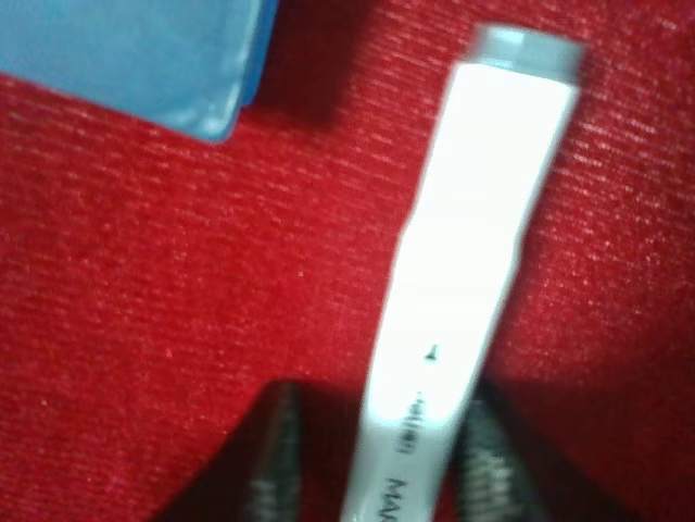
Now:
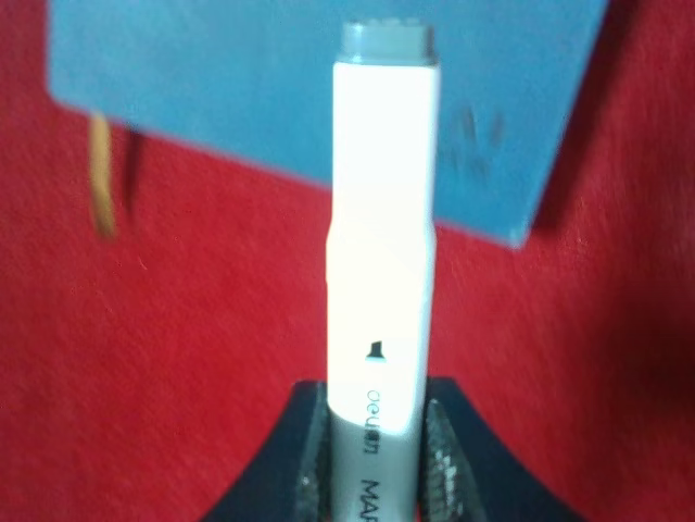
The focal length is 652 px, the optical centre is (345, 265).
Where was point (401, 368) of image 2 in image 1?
moved
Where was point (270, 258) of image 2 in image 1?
out of view
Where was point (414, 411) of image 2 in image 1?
moved
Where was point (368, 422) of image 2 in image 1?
moved
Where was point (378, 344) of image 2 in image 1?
moved
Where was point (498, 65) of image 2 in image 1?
out of view
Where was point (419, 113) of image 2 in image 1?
moved
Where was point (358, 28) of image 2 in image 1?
moved
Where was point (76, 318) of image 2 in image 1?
out of view
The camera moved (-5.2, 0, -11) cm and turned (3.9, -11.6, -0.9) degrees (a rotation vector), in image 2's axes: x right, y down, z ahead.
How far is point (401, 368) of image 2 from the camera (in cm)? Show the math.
Match in image 1: it moved, so can't triangulate
Depth by eye ≈ 10.0 cm
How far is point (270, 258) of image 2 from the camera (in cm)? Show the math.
Match in image 1: out of view, so can't triangulate
Depth by eye ≈ 23.3 cm
